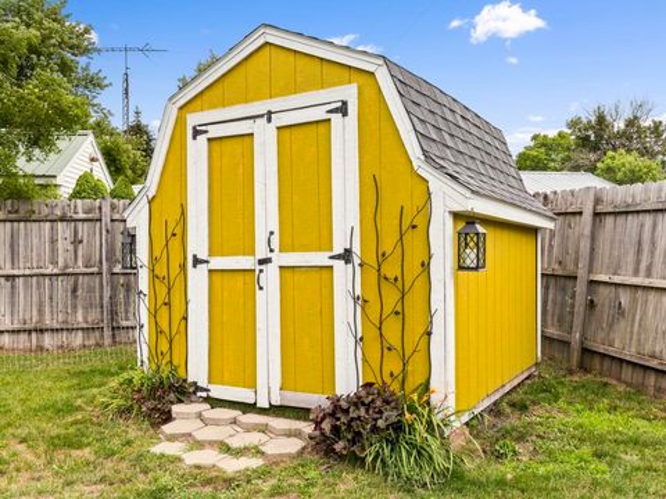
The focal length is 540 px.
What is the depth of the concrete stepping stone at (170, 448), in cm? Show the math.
Endpoints: (150, 448), (186, 451)
Actual size: about 24.2 cm
Size in the image = sqrt((186 - 150)^2 + (451 - 448)^2) = 36 px
Depth = focal length * actual size / size in the image = 540 * 24.2 / 36 = 363.0 cm
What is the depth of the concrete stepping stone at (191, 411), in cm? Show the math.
Endpoints: (171, 410), (210, 408)
Actual size: about 30.7 cm
Size in the image = sqrt((210 - 171)^2 + (410 - 408)^2) = 39 px
Depth = focal length * actual size / size in the image = 540 * 30.7 / 39 = 425.1 cm
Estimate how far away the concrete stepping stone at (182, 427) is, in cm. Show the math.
Endpoints: (160, 432), (204, 424)
Actual size: about 33.1 cm
Size in the image = sqrt((204 - 160)^2 + (432 - 424)^2) = 45 px
Depth = focal length * actual size / size in the image = 540 * 33.1 / 45 = 397.2 cm
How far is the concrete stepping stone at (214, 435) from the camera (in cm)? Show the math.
Endpoints: (191, 434), (236, 433)
Actual size: about 31.6 cm
Size in the image = sqrt((236 - 191)^2 + (434 - 433)^2) = 45 px
Depth = focal length * actual size / size in the image = 540 * 31.6 / 45 = 379.2 cm
